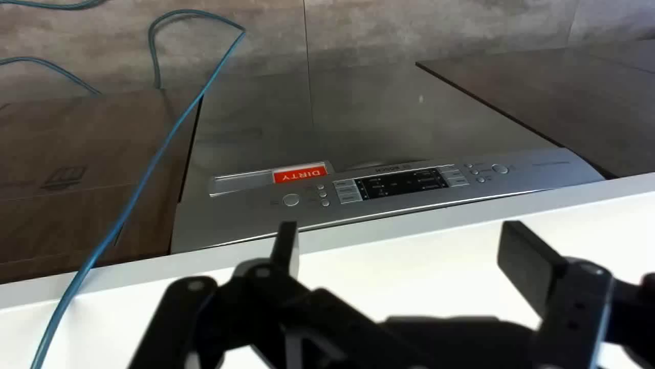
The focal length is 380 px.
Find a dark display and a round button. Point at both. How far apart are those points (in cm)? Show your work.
Dark display: at (415, 181), depth: about 50.9 cm
Round button: at (292, 199), depth: about 48.3 cm
Offset across the image: about 16.5 cm
Depth offset = 50.9 - 48.3 = 2.6 cm
Total distance = sqrt(offset across the image^2 + depth offset^2) = sqrt(16.5^2 + 2.6^2) = 16.7 cm
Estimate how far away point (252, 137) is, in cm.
68.4
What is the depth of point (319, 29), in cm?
110.0
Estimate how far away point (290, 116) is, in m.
0.767
